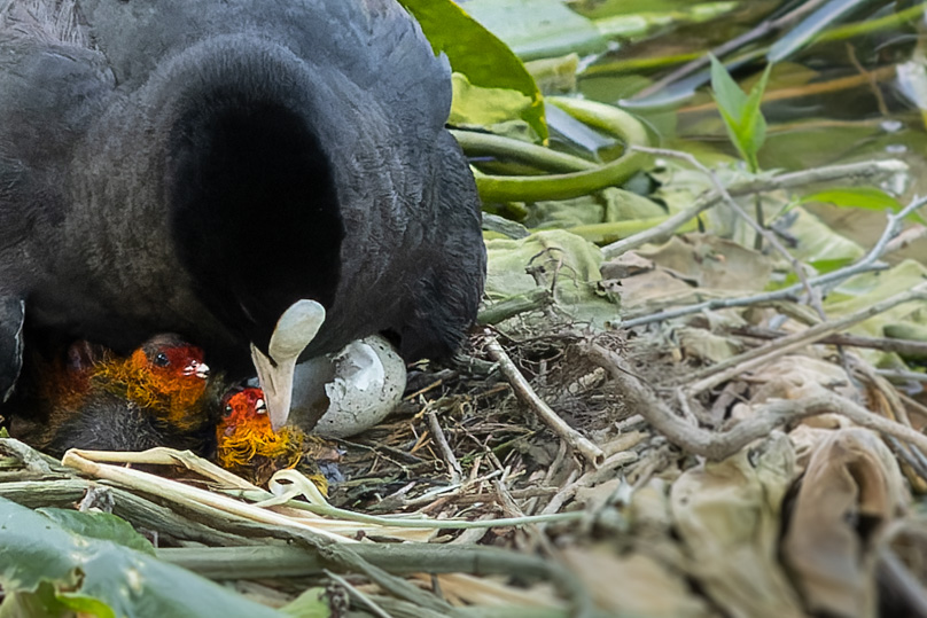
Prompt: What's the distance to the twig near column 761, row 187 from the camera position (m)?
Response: It's about 0.561 m away.

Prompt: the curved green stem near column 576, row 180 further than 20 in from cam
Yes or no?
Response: Yes.

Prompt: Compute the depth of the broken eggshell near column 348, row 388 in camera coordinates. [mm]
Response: That's 553 mm.

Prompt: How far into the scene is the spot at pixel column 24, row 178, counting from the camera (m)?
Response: That's 0.537 m.

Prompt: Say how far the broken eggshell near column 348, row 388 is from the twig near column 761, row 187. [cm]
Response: That's roughly 17.0 cm.

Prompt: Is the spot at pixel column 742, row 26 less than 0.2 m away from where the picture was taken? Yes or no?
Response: No.

